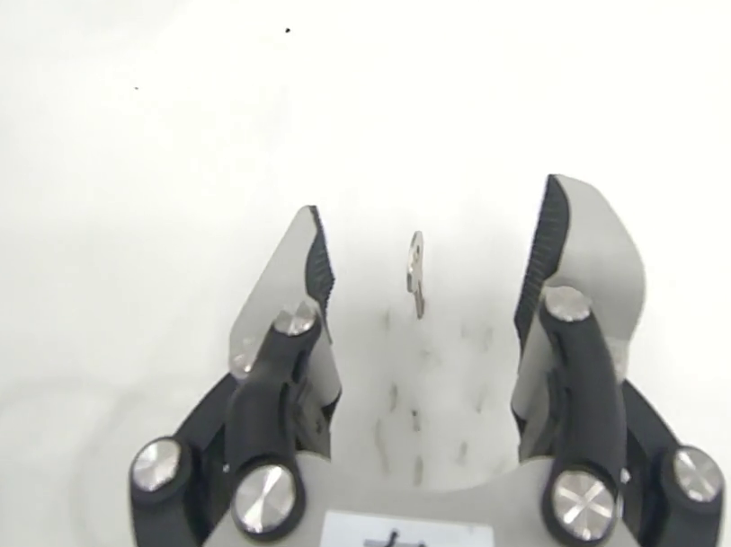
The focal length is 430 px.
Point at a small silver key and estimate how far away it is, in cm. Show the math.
Location: (415, 275)
Endpoints: (414, 233), (416, 315)
Size in the image = √((416 - 414)² + (315 - 233)²) = 82 px
Physical size ≈ 2.9 cm
Distance from the camera = focal length × physical size / size in the image = 430 × 2.9 / 82 = 15.2 cm
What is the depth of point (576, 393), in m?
0.07
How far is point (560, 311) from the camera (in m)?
0.08
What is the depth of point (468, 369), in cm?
14.6
